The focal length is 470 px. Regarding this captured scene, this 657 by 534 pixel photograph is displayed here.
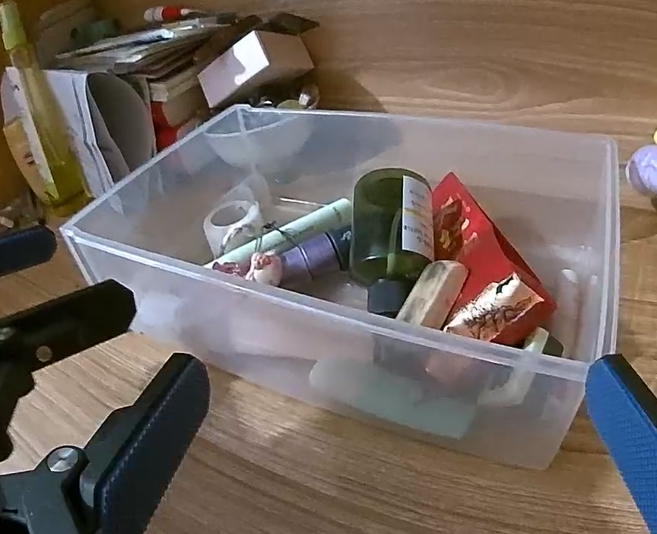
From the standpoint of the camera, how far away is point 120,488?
0.237ft

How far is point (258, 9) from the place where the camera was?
1.274ft

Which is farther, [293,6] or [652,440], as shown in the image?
[293,6]

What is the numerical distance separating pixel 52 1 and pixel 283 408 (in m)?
0.572

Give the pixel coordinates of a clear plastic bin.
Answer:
(601,274)

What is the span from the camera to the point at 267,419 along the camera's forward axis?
211 millimetres

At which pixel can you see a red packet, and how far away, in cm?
(476, 229), 22.3 cm

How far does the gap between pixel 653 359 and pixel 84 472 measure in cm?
23.1

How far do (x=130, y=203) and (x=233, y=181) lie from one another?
9.3cm

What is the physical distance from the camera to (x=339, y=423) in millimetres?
203

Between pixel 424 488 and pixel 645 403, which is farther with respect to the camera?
pixel 424 488

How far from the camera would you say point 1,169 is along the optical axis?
46.4cm

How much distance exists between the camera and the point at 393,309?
0.689 ft

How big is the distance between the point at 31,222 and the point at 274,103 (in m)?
0.291

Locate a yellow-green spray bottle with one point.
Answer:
(39, 115)

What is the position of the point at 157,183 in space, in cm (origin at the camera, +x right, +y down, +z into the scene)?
(-10.7, -4.9, 27.6)

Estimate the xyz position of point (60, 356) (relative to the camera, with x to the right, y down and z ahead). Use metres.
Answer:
(-0.082, 0.028, 0.124)

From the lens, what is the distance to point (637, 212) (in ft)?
0.900

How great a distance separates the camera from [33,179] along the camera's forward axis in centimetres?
42.4

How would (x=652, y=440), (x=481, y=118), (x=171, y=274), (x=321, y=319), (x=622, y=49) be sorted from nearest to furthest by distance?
1. (x=652, y=440)
2. (x=321, y=319)
3. (x=171, y=274)
4. (x=622, y=49)
5. (x=481, y=118)

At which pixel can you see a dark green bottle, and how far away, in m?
(385, 229), 0.216 m
